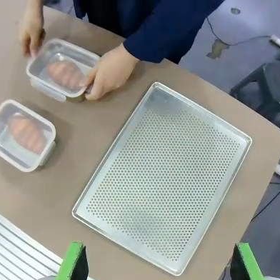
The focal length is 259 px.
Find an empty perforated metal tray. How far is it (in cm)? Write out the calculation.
Location: (165, 175)
Endpoints: (123, 247), (205, 108)
Apparent size = √((205 − 123)² + (247 − 108)²) = 161 px
Actual size ≈ 41.1 cm
Distance = focal length × actual size / apparent size = 259 × 41.1 / 161 = 66.1 cm
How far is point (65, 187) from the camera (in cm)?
61.5
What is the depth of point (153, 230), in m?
0.618
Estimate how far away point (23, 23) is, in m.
0.513
